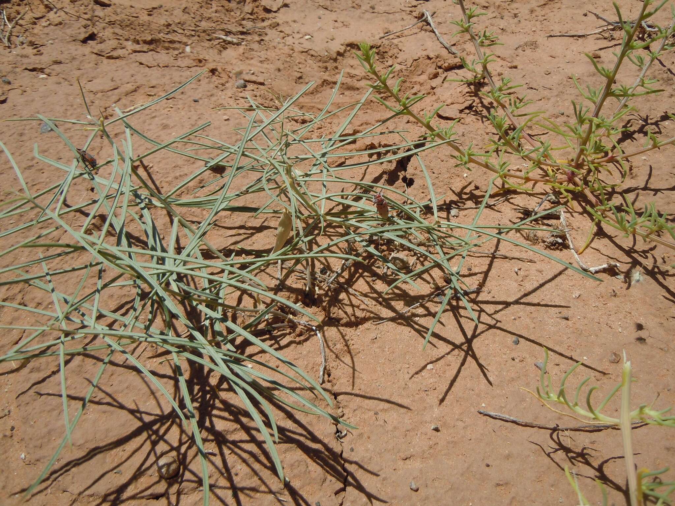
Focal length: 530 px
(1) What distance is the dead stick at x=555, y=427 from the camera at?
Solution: 30.1cm.
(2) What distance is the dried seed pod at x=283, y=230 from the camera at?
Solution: 35.4cm.
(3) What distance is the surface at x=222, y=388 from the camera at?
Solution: 32.2cm.
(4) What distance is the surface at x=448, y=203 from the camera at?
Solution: 41.4cm.
